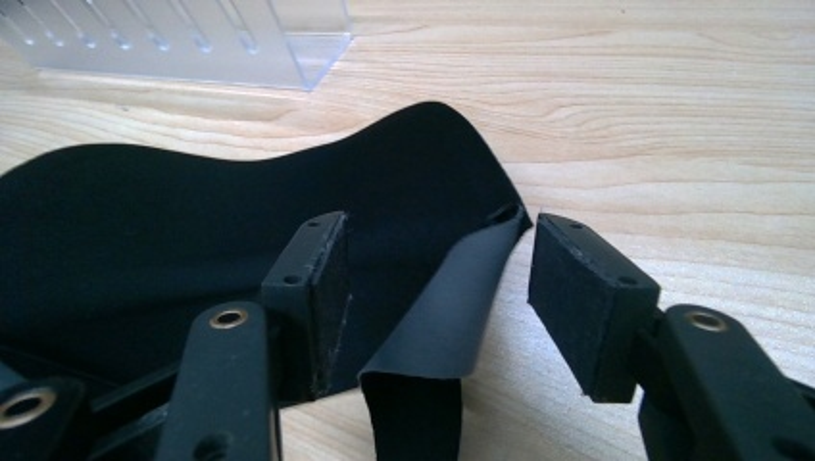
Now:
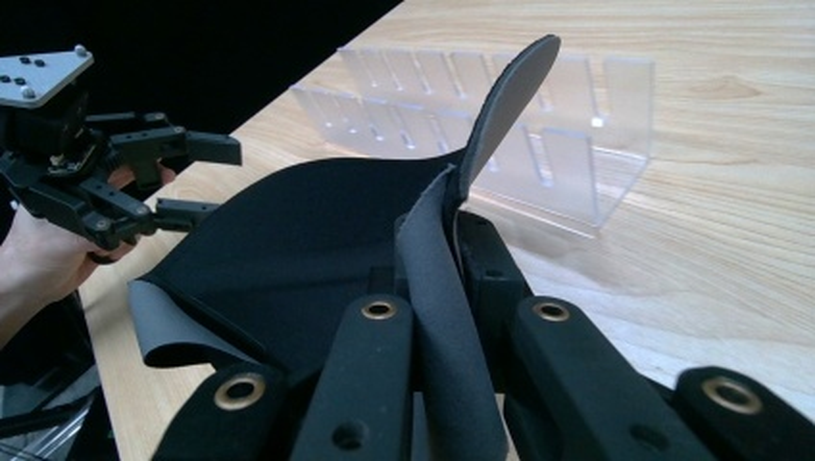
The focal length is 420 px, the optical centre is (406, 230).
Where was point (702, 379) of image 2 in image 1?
on the gripper
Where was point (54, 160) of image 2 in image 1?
out of view
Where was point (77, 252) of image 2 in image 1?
out of view
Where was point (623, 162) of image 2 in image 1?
[332, 40]
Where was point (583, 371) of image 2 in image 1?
on the gripper
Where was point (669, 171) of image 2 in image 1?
[367, 42]
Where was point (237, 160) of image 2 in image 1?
out of view
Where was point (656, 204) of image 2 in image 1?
[356, 66]
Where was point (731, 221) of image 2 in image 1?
[407, 67]
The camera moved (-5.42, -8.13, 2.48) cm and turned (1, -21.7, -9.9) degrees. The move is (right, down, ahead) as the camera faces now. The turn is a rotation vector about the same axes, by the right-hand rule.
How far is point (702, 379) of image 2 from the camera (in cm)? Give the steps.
In image 1: it moves with the camera, so can't triangulate
Depth ≈ 5.9 cm
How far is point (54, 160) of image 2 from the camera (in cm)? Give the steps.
In image 1: out of view, so can't triangulate
Depth ≈ 24.7 cm
